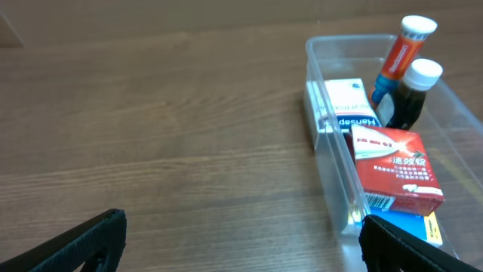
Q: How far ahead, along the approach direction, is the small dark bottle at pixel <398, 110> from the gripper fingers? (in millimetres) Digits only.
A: 194
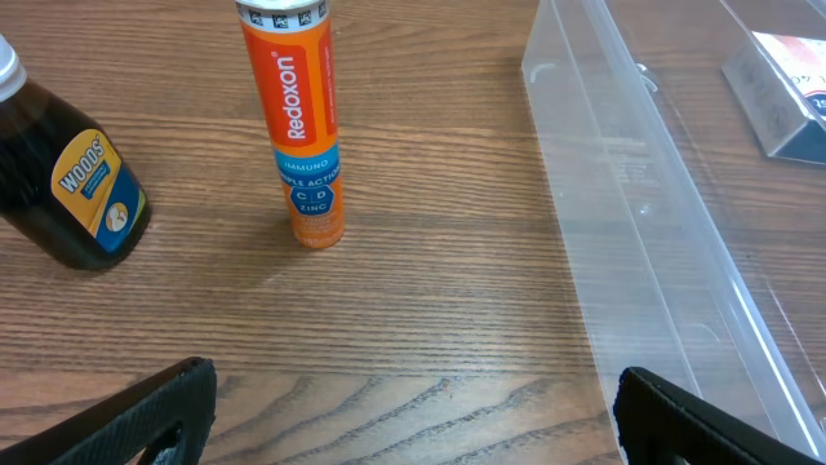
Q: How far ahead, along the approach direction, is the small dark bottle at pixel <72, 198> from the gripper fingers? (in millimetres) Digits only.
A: 87
